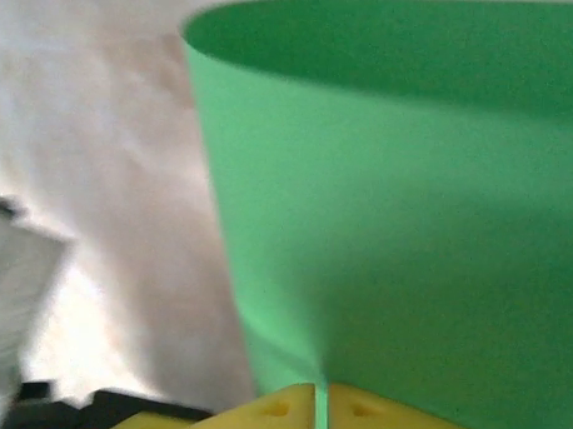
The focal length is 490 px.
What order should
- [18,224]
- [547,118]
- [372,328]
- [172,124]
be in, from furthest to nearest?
[172,124], [18,224], [372,328], [547,118]

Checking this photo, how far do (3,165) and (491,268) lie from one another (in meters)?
0.272

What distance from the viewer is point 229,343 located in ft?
0.514

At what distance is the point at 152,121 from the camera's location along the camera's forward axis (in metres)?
0.159

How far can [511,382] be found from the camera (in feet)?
0.203

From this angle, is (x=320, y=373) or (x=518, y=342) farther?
(x=320, y=373)

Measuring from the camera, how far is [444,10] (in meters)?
0.079

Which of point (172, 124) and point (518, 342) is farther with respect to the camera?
point (172, 124)

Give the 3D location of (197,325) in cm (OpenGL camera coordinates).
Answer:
(-3.0, -3.8, -16.8)

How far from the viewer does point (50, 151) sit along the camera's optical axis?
0.723 ft

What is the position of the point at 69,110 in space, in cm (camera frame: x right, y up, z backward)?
(-8.5, 4.1, -19.8)

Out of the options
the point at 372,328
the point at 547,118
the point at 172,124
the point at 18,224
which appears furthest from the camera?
the point at 172,124

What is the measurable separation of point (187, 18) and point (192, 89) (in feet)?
0.061

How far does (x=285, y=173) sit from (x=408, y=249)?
0.024 m

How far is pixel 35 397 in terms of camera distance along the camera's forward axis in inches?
6.52

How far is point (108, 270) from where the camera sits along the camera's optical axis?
8.14 inches

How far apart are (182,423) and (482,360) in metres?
0.106

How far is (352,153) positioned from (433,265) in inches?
0.75

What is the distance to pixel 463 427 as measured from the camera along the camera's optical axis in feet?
0.227

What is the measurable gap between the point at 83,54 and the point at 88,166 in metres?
0.043

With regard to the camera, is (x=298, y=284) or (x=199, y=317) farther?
(x=199, y=317)

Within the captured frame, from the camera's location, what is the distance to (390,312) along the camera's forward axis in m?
0.072

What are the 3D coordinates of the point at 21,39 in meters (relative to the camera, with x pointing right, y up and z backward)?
(-0.111, 0.074, -0.215)
